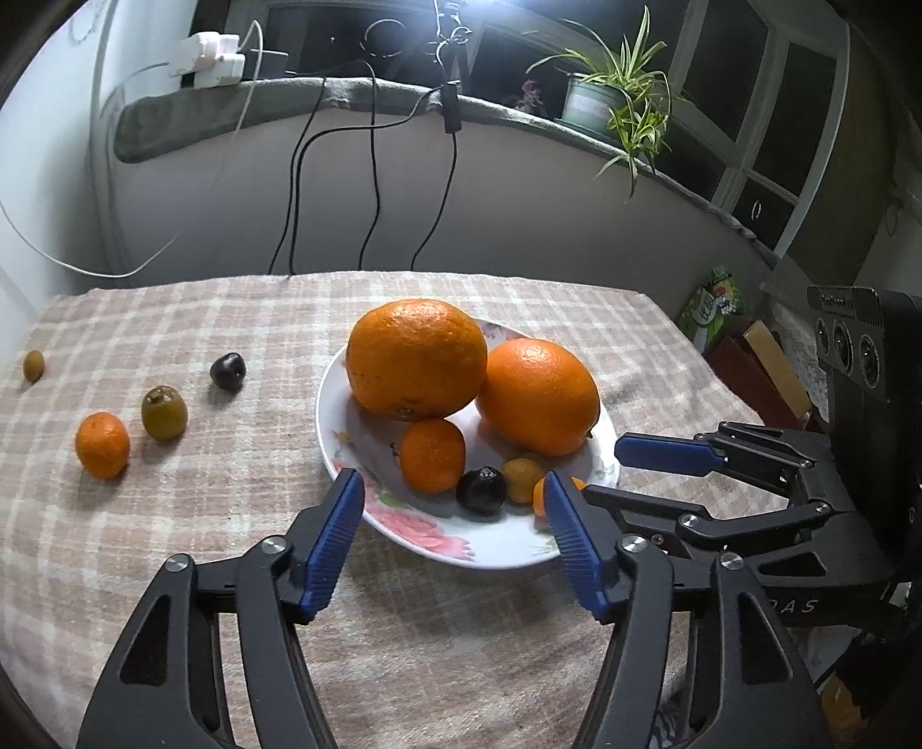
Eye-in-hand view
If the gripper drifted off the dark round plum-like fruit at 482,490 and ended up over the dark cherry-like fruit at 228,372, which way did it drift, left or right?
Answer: left
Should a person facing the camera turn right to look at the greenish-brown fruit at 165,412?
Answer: yes
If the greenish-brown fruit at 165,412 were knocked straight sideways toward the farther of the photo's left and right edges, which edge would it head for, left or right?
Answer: right
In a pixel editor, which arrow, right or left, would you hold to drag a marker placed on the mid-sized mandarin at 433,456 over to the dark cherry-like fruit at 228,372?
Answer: left
